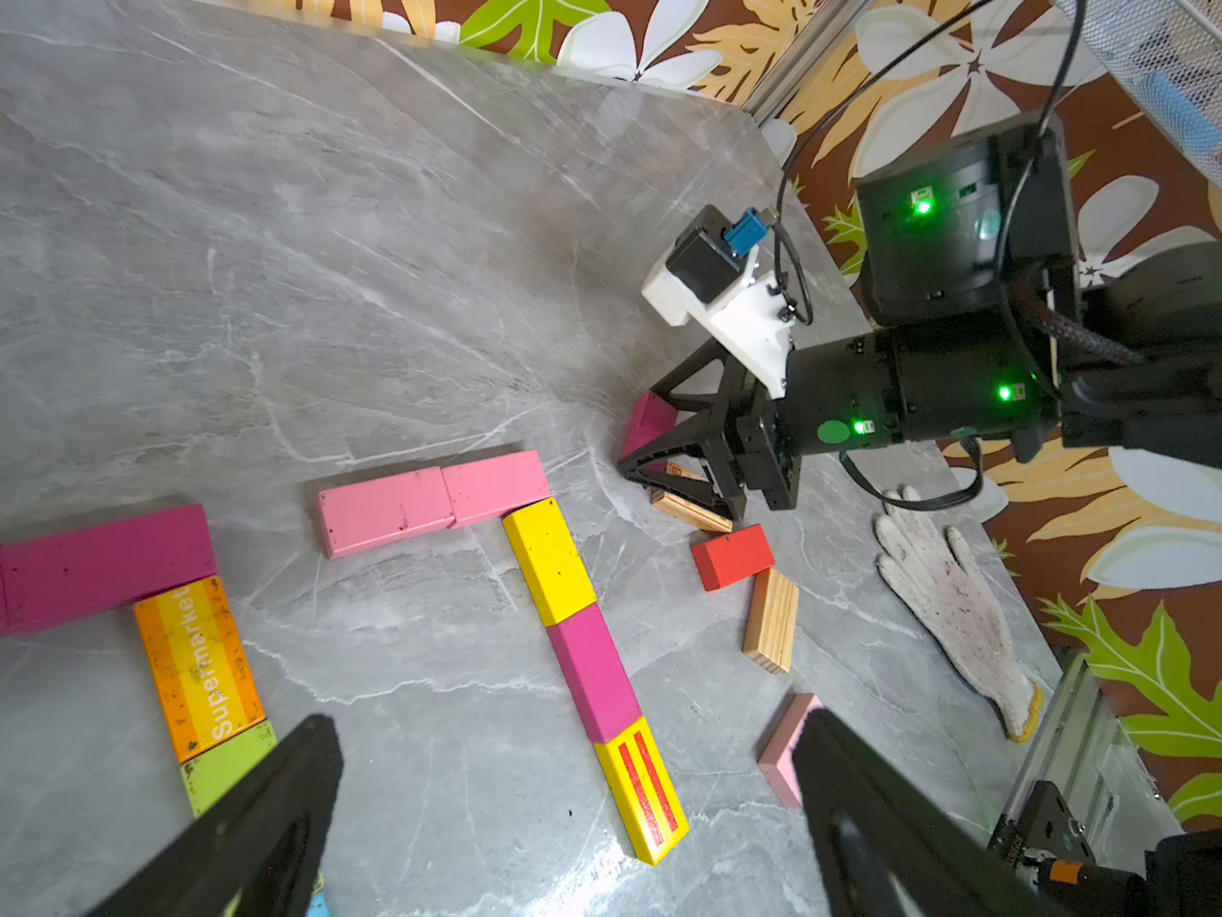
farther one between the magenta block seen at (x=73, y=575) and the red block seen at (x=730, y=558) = red block
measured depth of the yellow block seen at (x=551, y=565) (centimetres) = 28
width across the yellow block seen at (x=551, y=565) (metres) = 0.03
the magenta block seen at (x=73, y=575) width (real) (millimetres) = 30
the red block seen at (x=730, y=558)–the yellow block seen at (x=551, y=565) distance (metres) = 0.14
